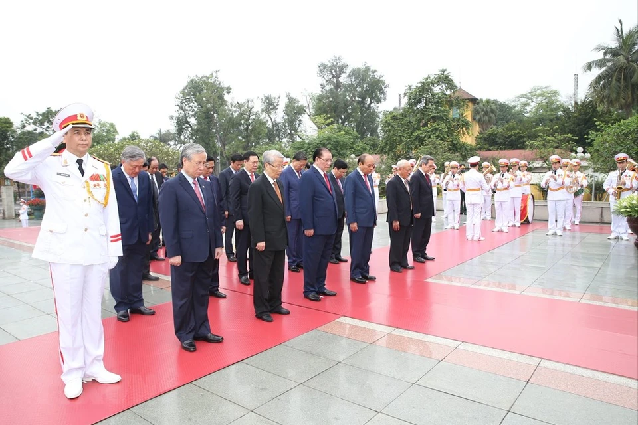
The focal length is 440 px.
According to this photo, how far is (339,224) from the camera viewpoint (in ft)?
26.3

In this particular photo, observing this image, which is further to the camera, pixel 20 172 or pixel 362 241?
pixel 362 241

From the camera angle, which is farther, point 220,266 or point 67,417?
point 220,266

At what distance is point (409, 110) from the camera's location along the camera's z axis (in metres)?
28.4

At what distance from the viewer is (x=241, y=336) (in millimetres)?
4184

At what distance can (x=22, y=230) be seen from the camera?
14281mm

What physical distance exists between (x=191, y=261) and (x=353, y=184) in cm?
298

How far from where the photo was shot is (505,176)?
12.0 meters

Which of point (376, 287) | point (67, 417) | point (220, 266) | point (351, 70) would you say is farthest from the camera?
point (351, 70)

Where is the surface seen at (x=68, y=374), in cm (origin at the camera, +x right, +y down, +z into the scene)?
(-178, 115, 310)

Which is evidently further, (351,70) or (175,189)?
(351,70)

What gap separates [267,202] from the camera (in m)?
4.60

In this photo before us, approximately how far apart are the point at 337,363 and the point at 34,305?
4.00 meters

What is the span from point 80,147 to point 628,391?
4.27 metres

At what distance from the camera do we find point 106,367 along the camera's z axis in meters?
3.49

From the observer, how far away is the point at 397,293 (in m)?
5.72

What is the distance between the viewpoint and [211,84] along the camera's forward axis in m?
42.8

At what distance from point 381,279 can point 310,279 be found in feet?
4.88

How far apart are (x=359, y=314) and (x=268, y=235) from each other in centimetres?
134

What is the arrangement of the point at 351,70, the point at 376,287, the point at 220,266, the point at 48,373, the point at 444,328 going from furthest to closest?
the point at 351,70, the point at 220,266, the point at 376,287, the point at 444,328, the point at 48,373

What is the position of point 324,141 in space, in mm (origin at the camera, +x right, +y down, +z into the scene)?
(341, -4268, 26328)

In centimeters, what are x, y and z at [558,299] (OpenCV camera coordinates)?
(294, 107, 535)

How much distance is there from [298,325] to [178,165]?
2.67 meters
